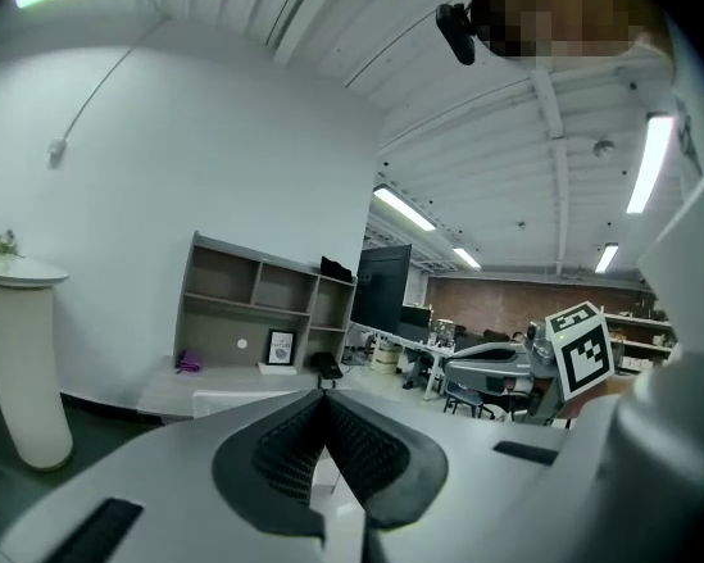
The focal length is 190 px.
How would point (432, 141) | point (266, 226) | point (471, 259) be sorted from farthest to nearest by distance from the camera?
point (471, 259)
point (432, 141)
point (266, 226)

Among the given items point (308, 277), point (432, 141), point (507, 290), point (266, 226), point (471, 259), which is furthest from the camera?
point (507, 290)

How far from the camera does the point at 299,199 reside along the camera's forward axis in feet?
3.421

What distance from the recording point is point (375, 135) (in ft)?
4.653

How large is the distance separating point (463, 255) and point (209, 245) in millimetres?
4223

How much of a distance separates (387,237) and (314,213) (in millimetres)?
3635

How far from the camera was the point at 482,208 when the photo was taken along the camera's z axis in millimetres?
2668

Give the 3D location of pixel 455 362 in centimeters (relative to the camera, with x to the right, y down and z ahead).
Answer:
(13.0, 9.7, 21.6)

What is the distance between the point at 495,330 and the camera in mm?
4449

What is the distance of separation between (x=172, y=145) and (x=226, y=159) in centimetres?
29.1

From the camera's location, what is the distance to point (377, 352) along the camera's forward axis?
11.624ft

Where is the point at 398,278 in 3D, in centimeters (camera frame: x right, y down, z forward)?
(35.9, -2.1, 149.7)

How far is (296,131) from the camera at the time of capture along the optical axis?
39.45 inches

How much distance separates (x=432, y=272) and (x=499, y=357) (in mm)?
5785

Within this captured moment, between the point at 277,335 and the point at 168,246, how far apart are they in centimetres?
70.9

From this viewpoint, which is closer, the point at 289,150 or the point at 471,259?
the point at 289,150

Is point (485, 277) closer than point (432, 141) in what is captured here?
No

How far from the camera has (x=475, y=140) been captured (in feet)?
5.230

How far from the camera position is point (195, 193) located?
2.312ft

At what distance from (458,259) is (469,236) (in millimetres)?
1203

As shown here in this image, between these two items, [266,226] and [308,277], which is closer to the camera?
[266,226]

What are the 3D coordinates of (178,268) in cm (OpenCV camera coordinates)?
(-78.3, -7.1, 68.2)

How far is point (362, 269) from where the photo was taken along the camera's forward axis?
1.767 metres
